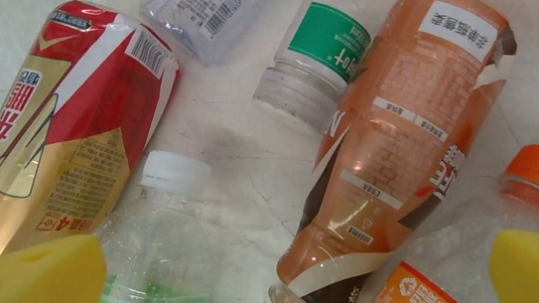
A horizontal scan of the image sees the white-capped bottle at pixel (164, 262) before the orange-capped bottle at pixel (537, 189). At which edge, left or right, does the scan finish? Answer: right
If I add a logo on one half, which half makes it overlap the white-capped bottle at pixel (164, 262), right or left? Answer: left
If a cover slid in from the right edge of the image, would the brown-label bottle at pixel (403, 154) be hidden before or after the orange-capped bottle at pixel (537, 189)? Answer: after
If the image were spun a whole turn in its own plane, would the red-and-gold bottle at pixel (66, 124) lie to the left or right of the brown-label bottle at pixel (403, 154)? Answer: left
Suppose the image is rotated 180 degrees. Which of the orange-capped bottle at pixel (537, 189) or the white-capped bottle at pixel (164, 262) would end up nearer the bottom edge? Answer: the orange-capped bottle
